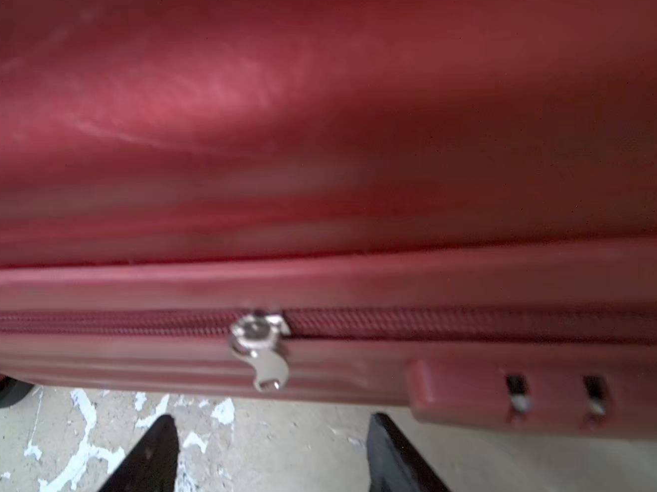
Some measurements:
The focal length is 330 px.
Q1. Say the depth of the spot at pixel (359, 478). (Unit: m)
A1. 0.178 m

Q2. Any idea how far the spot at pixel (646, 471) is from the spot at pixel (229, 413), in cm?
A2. 19.9 cm

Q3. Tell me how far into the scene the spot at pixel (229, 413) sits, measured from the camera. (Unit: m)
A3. 0.200 m

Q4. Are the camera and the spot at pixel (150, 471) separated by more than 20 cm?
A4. nope

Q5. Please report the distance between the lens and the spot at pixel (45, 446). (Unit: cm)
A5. 19.7 cm

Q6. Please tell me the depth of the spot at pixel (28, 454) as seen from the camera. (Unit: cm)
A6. 19.5 cm

